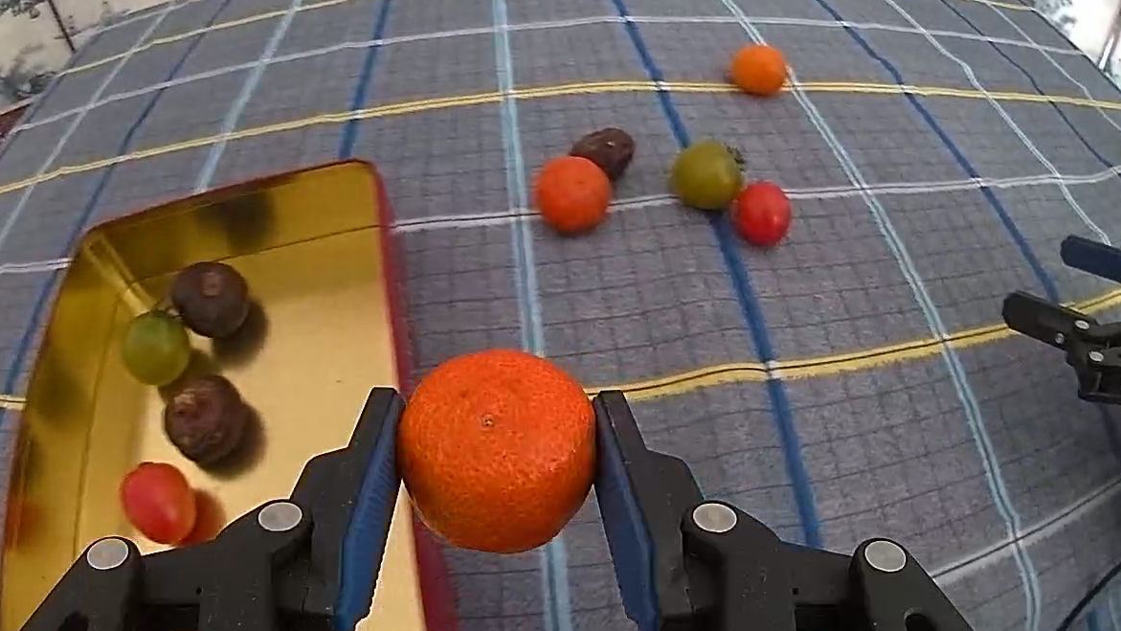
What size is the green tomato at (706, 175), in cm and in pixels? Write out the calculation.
Physical size ≈ 3.5 cm
Opposite edges: (706, 141), (706, 210)
Size in pixels = 210 - 141 = 69 px
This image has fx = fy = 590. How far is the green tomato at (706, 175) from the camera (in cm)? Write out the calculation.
Distance from the camera = focal length * physical size / size in pixels = 590 * 3.5 / 69 = 29.9 cm
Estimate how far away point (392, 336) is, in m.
0.204
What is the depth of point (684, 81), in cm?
37.8
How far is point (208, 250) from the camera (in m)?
0.295
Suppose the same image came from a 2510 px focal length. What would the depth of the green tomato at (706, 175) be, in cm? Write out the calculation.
Distance from the camera = focal length * physical size / size in pixels = 2510 * 3.5 / 69 = 127.3 cm
